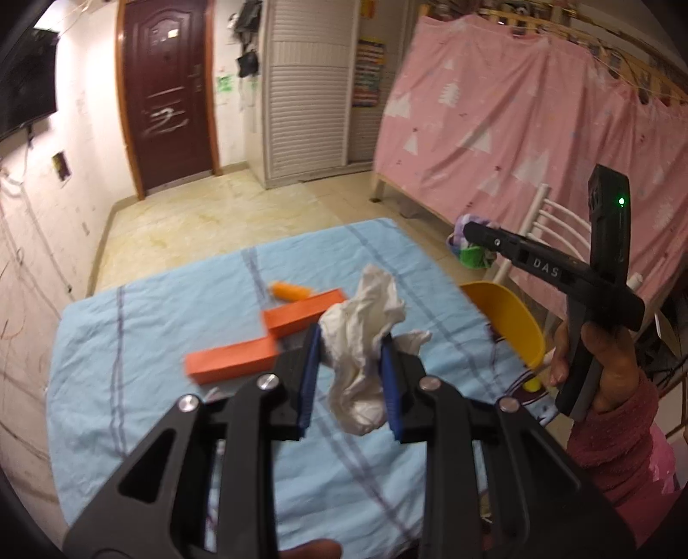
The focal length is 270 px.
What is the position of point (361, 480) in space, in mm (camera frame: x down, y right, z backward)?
(168, 11, -165)

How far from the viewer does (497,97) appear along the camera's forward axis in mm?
1015

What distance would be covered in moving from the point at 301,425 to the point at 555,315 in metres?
1.470

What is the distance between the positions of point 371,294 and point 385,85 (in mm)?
2603

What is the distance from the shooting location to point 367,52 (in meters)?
1.693

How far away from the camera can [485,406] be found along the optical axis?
69 millimetres

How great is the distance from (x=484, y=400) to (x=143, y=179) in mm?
2837

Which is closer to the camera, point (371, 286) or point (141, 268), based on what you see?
point (371, 286)

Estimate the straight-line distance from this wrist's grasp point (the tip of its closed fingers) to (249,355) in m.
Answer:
0.135

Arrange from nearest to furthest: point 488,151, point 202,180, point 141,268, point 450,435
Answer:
point 450,435 < point 488,151 < point 141,268 < point 202,180

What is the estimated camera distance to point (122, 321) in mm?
242

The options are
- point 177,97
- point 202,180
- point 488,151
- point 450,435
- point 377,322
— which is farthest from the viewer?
point 202,180

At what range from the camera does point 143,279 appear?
0.975ft

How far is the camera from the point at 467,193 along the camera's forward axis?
134.1cm

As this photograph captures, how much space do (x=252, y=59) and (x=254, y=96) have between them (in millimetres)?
333

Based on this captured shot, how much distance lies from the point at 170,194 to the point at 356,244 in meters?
2.401

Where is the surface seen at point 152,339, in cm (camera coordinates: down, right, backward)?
(7.8, -22.6, -23.7)

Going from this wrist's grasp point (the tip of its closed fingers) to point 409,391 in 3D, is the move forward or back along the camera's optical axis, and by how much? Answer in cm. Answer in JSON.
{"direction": "back", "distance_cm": 5.3}

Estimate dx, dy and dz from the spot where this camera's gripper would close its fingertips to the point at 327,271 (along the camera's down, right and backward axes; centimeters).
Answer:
(-3.6, -2.7, -21.7)

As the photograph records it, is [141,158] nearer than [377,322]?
No

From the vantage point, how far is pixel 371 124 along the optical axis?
2250mm

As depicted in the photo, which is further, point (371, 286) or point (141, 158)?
point (141, 158)

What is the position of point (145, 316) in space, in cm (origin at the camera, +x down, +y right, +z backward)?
(5.5, -25.3, -25.7)

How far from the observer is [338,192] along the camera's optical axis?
83.43 inches

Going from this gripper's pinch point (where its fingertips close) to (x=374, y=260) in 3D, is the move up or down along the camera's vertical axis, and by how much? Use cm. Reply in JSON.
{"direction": "up", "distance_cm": 5.0}

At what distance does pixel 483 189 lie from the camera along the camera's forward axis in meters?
1.261

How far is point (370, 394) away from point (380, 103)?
263.4cm
